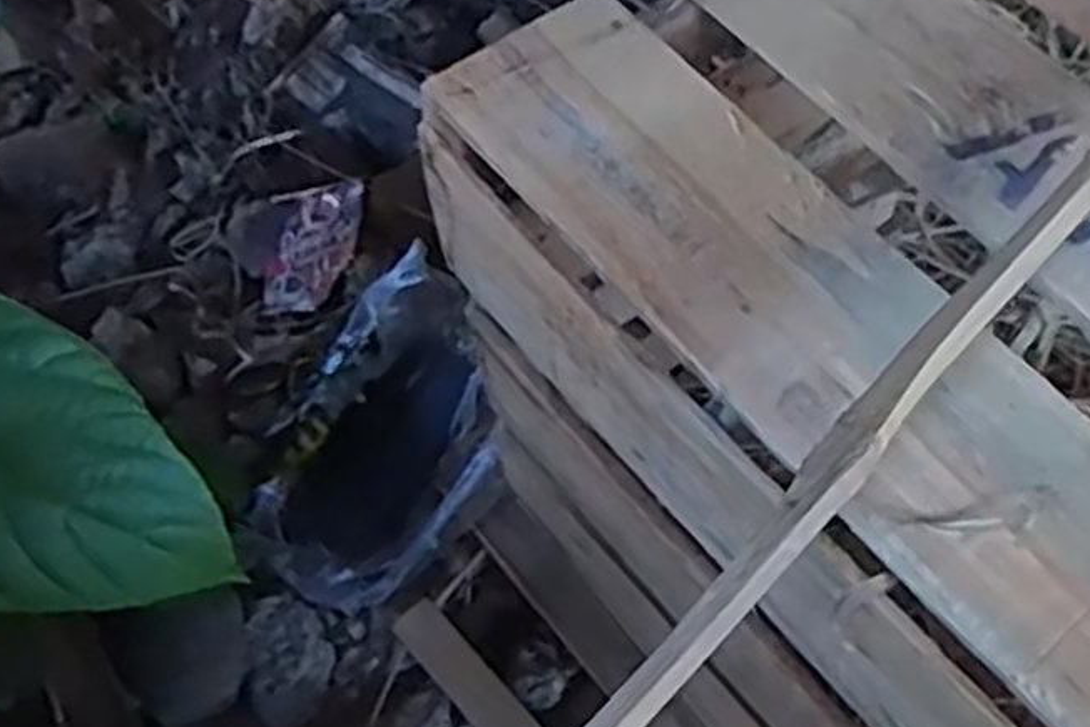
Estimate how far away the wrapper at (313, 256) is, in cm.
83.8
